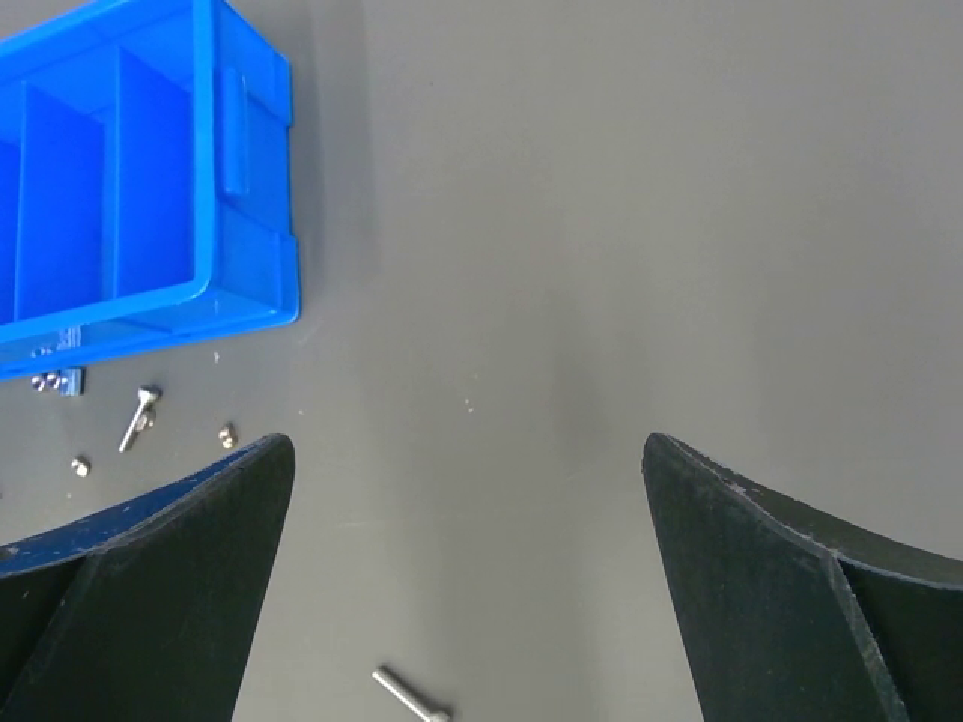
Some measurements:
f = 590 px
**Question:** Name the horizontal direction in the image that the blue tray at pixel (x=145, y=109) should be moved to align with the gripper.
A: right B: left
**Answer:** A

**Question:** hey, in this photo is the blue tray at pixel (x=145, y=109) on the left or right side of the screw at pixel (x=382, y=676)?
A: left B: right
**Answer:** A

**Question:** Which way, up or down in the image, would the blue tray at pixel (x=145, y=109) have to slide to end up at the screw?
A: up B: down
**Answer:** B

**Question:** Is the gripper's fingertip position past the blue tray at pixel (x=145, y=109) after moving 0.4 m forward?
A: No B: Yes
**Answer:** B

